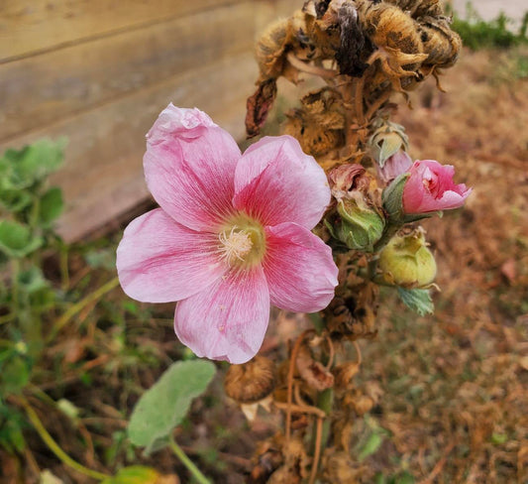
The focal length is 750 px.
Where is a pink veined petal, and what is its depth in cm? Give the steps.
Position in the image: (191, 168)
Edges: (174, 107), (208, 229)
Apparent size = √((208 − 174)² + (229 − 107)²) = 127 px
Actual size ≈ 4.7 cm
Distance = focal length × actual size / apparent size = 750 × 4.7 / 127 = 27.8 cm
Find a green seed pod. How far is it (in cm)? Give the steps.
Position in the image: (357, 224)
Edges: (338, 202), (374, 243)
Apparent size = √((374 − 338)² + (243 − 202)²) = 55 px
Actual size ≈ 2.0 cm
Distance = focal length × actual size / apparent size = 750 × 2.0 / 55 = 27.3 cm
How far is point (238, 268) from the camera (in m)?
0.301
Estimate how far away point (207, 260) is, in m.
0.300
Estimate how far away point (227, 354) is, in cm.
27.8
